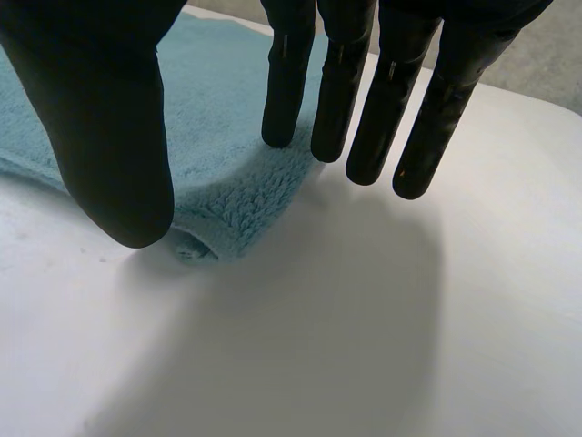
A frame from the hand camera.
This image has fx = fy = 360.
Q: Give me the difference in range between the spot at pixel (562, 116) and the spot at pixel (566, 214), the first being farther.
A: 10.4 inches.
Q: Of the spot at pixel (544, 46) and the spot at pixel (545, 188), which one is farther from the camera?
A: The spot at pixel (544, 46).
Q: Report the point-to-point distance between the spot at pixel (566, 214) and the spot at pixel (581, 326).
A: 4.0 inches.
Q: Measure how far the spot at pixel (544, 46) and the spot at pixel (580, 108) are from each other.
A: 4.7 inches.
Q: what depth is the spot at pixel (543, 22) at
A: 20.4 inches.
